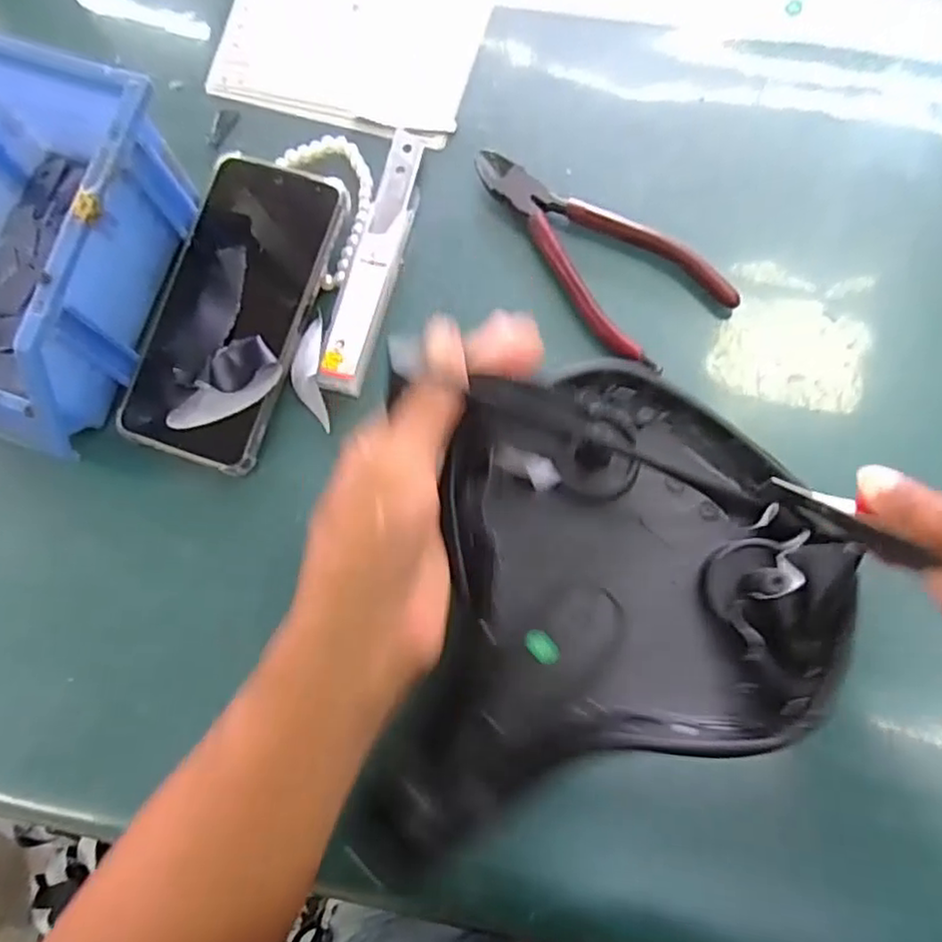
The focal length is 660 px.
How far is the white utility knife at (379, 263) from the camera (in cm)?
36.0
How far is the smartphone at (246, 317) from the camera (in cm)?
35.0
